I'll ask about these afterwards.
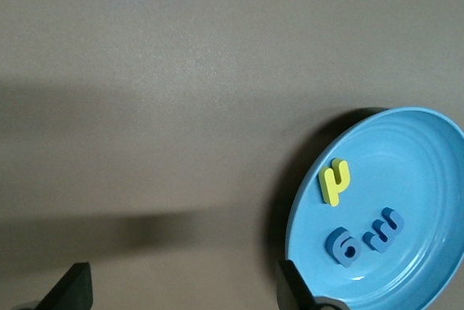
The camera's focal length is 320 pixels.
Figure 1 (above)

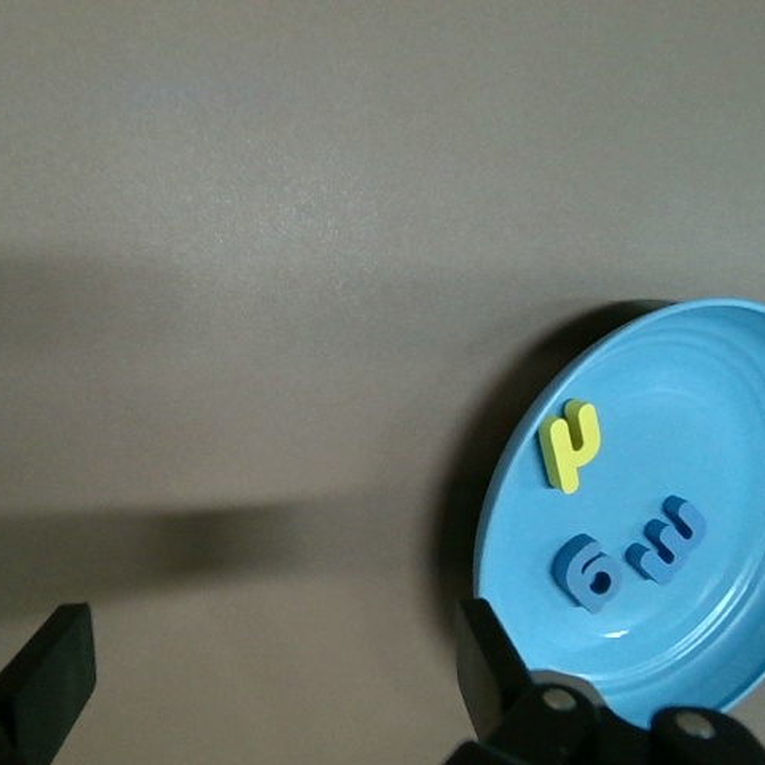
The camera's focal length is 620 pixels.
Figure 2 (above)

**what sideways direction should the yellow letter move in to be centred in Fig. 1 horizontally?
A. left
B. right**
A

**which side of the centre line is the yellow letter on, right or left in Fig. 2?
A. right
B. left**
A

